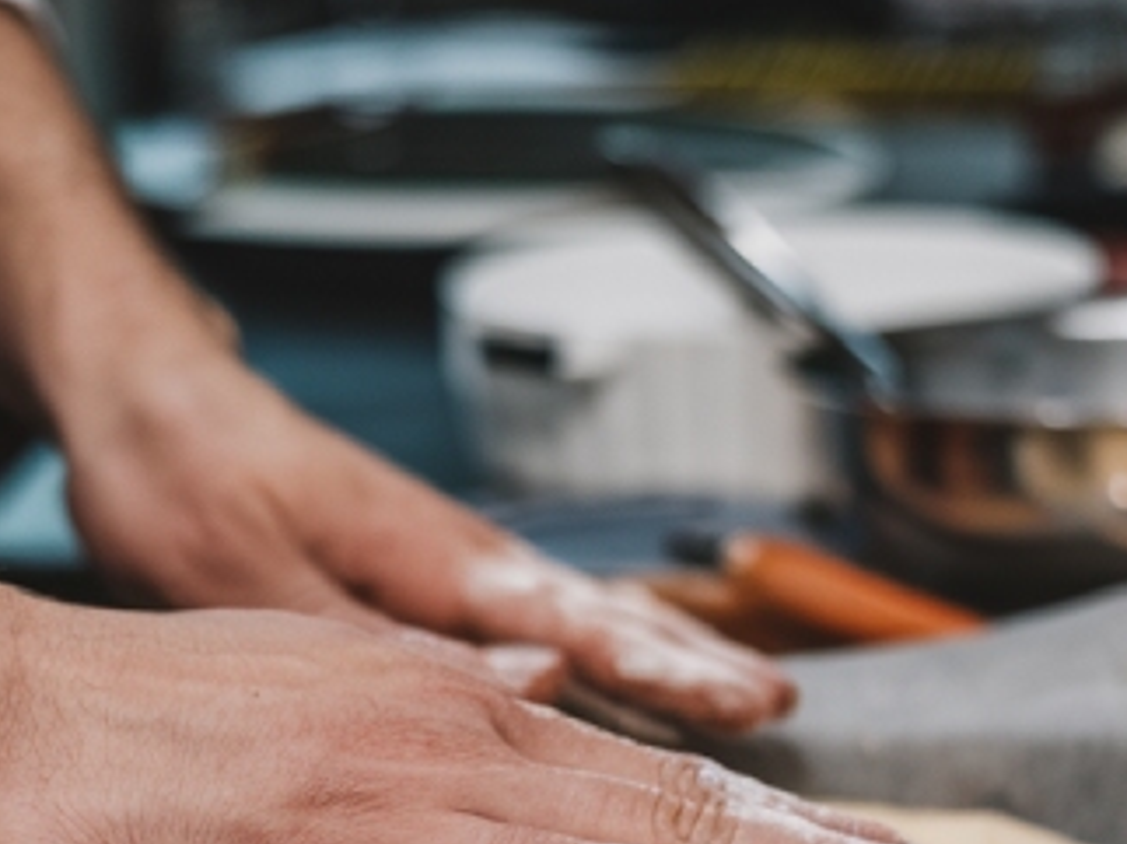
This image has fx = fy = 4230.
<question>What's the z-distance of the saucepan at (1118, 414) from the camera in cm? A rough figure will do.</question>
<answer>Around 104 cm</answer>
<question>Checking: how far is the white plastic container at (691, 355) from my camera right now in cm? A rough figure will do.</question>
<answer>Around 119 cm</answer>
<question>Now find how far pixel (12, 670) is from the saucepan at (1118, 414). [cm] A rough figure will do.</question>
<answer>Around 36 cm</answer>
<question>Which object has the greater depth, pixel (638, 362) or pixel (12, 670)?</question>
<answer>Pixel (638, 362)</answer>
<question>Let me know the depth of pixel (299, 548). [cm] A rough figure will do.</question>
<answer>Around 100 cm</answer>
